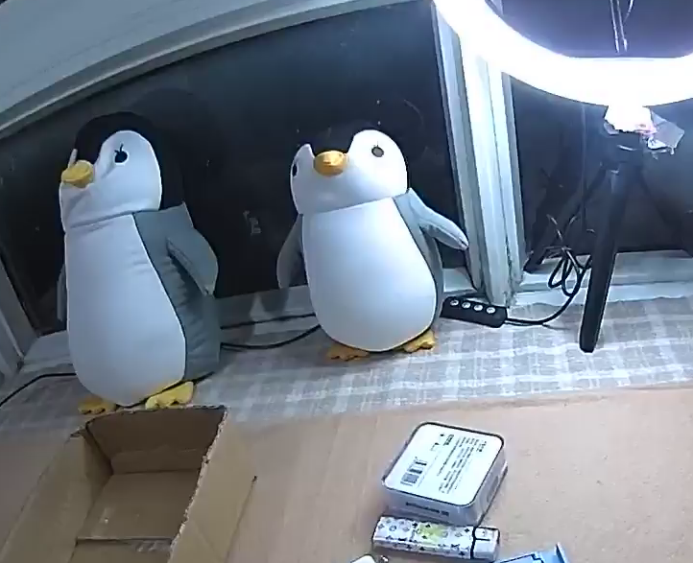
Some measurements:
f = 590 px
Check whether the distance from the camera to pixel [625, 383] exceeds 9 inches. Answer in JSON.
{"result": true}
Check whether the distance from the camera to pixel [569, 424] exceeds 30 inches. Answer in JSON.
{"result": false}
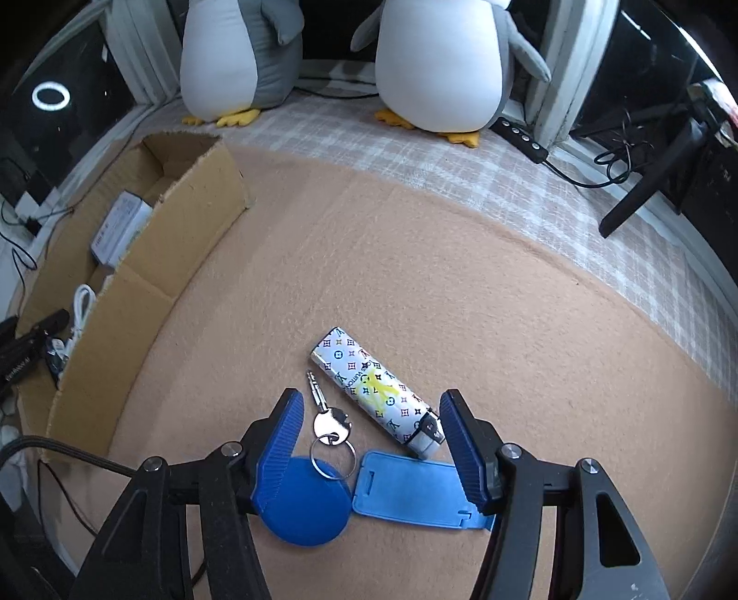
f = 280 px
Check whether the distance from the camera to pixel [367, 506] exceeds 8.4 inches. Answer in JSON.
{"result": false}
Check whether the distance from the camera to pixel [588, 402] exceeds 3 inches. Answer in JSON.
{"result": true}
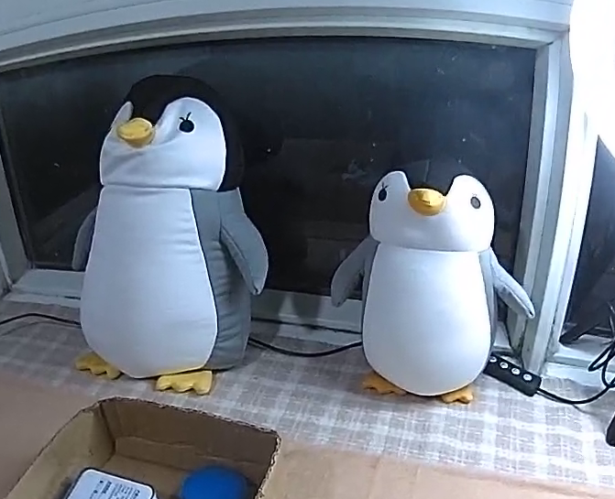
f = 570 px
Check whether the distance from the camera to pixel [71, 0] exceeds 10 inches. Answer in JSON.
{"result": true}
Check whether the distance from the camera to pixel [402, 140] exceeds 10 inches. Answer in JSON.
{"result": true}
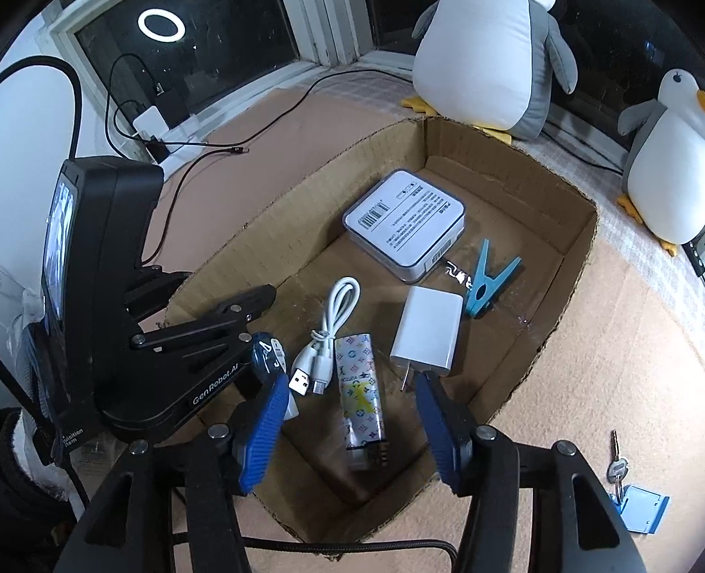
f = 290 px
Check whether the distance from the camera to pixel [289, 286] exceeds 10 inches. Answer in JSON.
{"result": false}
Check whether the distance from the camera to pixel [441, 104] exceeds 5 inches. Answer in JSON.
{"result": true}
